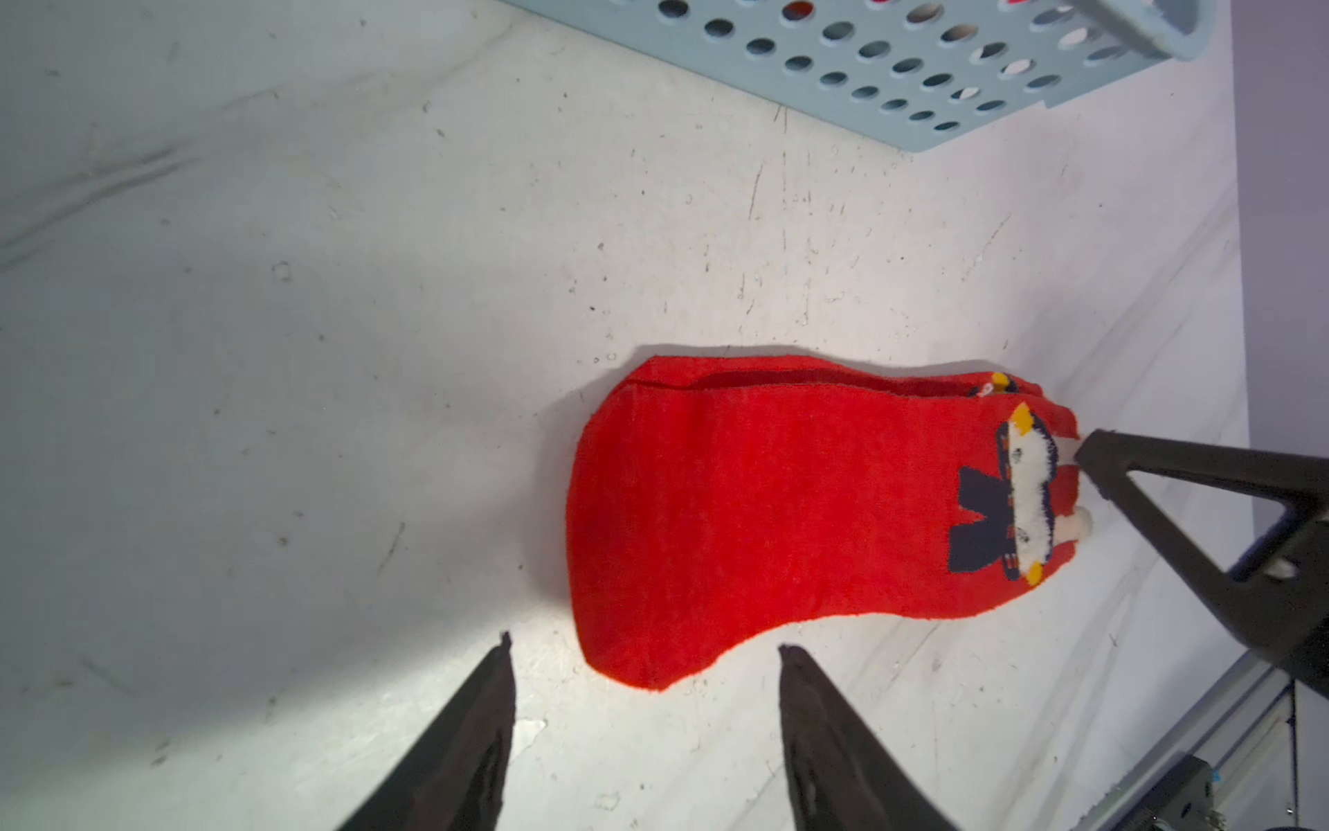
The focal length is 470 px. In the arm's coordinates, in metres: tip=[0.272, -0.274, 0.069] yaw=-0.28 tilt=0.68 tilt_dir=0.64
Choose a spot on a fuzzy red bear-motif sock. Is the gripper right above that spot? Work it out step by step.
Fuzzy red bear-motif sock: at (782, 489)
Going straight down, the gripper lands at: (587, 603)
Error right in the picture ≈ 0.068 m
Error up in the picture ≈ 0.028 m
Picture right, in the arm's axes = (cos(yaw), sin(yaw)) = (cos(-0.28), sin(-0.28)) = (0.961, -0.276)
Picture up, in the arm's axes = (-sin(yaw), cos(yaw)) = (0.276, 0.961)
Move = error right * picture right + error up * picture up = 0.068 * (0.961, -0.276) + 0.028 * (0.276, 0.961) = (0.073, 0.008) m
Target = tip + move = (0.272, -0.274) + (0.073, 0.008) = (0.345, -0.266) m
Length of the move = sqrt(0.073^2 + 0.008^2) = 0.073 m
Lined up (within 0.02 m)? 0.073 >= 0.02, so no
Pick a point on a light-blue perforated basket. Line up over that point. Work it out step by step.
Light-blue perforated basket: at (907, 70)
Going straight down, the gripper lands at: (587, 603)
Error right in the picture ≈ 0.090 m
Error up in the picture ≈ 0.153 m
Picture right, in the arm's axes = (cos(yaw), sin(yaw)) = (cos(-0.28), sin(-0.28)) = (0.961, -0.276)
Picture up, in the arm's axes = (-sin(yaw), cos(yaw)) = (0.276, 0.961)
Move = error right * picture right + error up * picture up = 0.090 * (0.961, -0.276) + 0.153 * (0.276, 0.961) = (0.129, 0.122) m
Target = tip + move = (0.272, -0.274) + (0.129, 0.122) = (0.401, -0.152) m
Length of the move = sqrt(0.129^2 + 0.122^2) = 0.178 m
Lined up to begin with (within 0.02 m)? 0.178 >= 0.02, so no
